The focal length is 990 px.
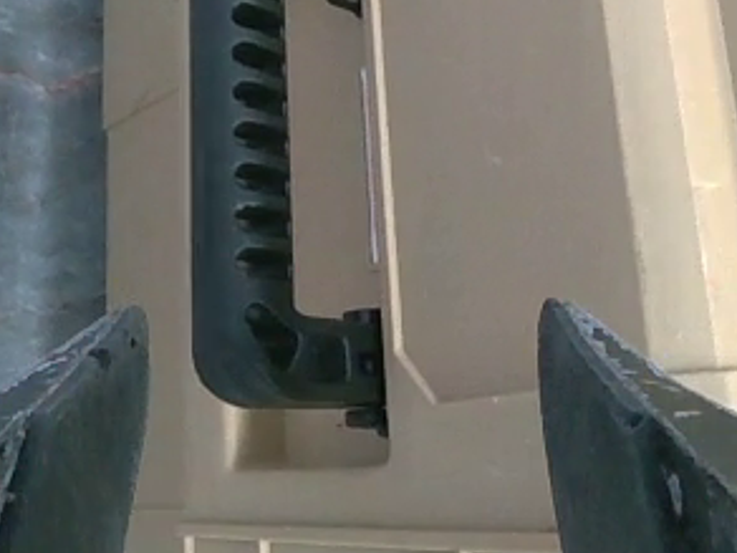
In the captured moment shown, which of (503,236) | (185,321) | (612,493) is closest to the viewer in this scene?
(612,493)

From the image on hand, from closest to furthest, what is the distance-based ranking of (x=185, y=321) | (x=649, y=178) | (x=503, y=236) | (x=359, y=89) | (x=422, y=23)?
(x=649, y=178) < (x=503, y=236) < (x=422, y=23) < (x=359, y=89) < (x=185, y=321)

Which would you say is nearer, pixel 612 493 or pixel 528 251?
pixel 612 493

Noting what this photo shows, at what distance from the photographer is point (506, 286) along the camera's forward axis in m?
0.213

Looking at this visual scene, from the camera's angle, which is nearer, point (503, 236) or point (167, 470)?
point (503, 236)

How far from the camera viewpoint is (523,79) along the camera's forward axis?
0.213 metres

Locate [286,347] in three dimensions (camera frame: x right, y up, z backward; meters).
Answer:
(-0.019, -0.016, -0.227)

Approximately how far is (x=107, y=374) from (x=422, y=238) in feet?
0.400

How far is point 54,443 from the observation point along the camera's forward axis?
10.3 centimetres

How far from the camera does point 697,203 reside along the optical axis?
0.188 metres

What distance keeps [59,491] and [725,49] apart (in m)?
0.160

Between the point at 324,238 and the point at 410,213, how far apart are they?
0.043 m

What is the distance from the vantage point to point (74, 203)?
1.738 ft

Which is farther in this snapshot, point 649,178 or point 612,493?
point 649,178

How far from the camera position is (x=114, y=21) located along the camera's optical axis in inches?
21.10

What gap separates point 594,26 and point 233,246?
9.0cm

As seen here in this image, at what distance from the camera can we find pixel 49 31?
1.757 feet

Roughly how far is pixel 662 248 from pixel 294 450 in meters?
0.152

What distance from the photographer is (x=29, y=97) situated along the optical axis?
52.1cm

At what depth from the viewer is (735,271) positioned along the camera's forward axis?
0.190m

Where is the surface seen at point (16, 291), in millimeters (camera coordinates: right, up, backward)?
(-178, -7, -499)

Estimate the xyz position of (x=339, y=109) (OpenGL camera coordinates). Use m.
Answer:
(-0.008, 0.048, -0.282)

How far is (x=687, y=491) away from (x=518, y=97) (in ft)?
0.463
